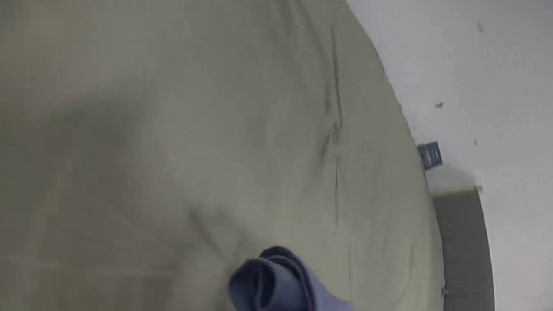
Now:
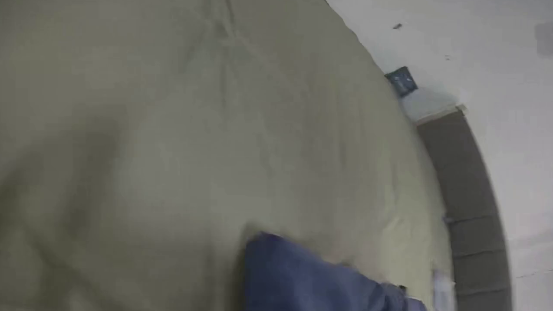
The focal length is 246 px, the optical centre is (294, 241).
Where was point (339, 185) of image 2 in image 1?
[379, 266]
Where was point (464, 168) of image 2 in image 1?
[469, 246]
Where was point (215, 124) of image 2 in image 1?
[329, 224]
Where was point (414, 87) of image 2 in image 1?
[439, 162]
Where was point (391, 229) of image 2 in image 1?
[402, 300]
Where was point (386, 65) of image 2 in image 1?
[419, 138]
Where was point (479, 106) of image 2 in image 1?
[495, 188]
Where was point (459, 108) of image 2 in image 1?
[476, 188]
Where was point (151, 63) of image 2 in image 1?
[300, 168]
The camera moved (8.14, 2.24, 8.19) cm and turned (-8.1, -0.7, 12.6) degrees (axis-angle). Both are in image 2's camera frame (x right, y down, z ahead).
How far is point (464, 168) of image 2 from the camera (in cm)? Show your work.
In image 1: (469, 246)
Lens distortion: too large to triangulate
Estimated depth ≈ 97.5 cm
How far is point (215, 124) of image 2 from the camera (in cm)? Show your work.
In image 1: (329, 224)
Lens distortion: too large to triangulate
Estimated depth ≈ 15.0 cm
